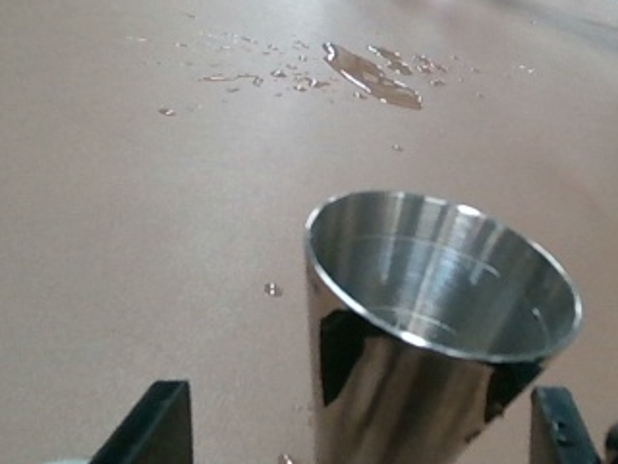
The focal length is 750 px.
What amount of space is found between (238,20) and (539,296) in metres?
0.578

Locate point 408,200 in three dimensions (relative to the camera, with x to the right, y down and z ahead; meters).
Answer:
(0.019, -0.006, 0.141)

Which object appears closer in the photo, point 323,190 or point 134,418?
point 134,418

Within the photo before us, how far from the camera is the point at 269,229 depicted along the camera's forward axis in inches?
14.17

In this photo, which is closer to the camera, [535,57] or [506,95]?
[506,95]

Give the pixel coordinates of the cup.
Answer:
(431, 341)

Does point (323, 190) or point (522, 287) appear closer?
point (522, 287)

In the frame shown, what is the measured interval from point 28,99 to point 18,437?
24.3 cm

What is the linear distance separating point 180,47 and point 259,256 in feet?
0.904

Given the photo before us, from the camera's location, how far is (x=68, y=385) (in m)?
0.249

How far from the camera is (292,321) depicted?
302 mm

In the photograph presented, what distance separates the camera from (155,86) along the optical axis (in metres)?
0.483

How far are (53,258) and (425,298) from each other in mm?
201

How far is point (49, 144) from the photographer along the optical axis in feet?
1.258

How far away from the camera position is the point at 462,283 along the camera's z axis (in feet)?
0.463

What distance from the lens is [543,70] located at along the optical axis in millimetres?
788

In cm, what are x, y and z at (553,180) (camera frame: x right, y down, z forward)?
(16.9, -3.5, 50.2)

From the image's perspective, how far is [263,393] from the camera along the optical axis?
0.264m
